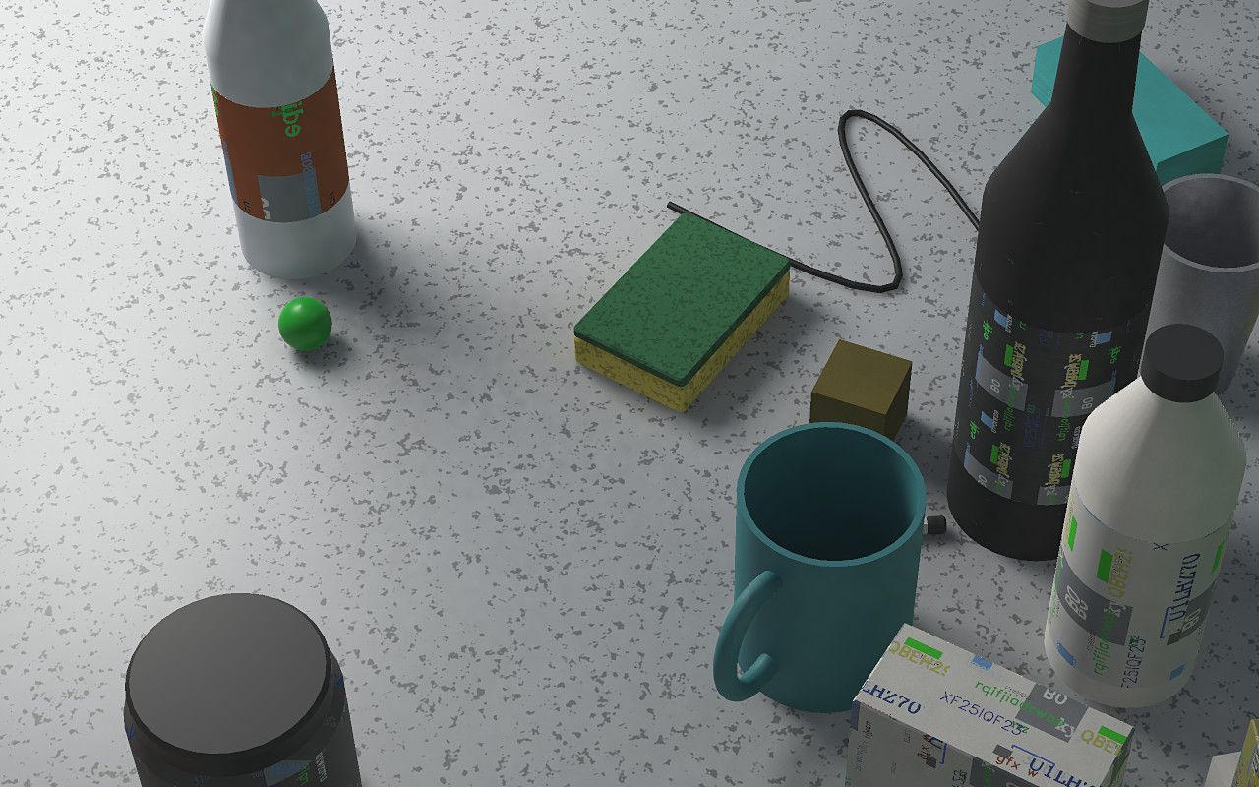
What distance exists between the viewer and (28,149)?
4.335 feet

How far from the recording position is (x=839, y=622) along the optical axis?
1.017 m

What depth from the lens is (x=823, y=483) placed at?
1068 millimetres

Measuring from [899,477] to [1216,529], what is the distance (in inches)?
5.28

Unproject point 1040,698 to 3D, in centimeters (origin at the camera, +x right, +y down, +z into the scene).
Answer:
(14.4, 10.7, 85.8)

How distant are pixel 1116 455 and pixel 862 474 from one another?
0.127 metres

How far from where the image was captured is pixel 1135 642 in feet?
3.378

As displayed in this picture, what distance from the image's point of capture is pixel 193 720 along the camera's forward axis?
947 millimetres

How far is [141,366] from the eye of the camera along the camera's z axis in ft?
3.974

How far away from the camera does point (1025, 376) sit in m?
1.035

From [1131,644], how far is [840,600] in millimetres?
129

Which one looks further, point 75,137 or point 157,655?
point 75,137

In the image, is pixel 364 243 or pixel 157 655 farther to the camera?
pixel 364 243

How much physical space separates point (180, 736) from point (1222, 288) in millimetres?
507

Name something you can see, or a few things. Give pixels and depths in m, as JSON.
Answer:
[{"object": "mug", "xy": [813, 601], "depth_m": 1.008}, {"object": "sponge", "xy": [682, 311], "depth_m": 1.196}]

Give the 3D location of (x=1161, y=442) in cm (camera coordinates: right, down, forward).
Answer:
(20.8, 1.9, 95.8)

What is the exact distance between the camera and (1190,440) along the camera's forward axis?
0.957 m

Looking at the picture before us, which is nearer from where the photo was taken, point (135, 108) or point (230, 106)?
point (230, 106)
